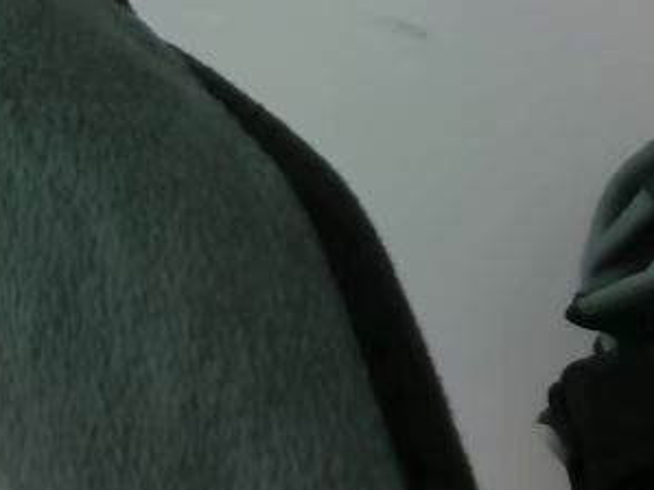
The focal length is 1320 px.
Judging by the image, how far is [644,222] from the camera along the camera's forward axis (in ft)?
2.200

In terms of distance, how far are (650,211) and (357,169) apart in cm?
18.9

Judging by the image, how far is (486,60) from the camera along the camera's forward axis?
0.807 meters

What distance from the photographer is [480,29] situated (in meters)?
0.810

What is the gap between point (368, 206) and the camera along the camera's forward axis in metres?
0.789

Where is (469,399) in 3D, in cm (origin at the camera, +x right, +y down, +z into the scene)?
(8.0, 8.7, 78.0)

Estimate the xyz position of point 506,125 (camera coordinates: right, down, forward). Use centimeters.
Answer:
(10.7, -7.2, 80.3)

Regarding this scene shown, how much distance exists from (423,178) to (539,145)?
0.072 meters

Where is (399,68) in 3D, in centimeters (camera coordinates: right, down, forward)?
(4.4, -10.6, 80.2)

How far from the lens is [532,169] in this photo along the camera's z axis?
800 mm

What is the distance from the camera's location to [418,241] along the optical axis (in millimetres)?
788

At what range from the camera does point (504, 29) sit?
31.94 inches

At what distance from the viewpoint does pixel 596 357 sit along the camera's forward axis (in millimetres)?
649

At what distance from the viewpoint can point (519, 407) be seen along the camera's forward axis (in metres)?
0.782
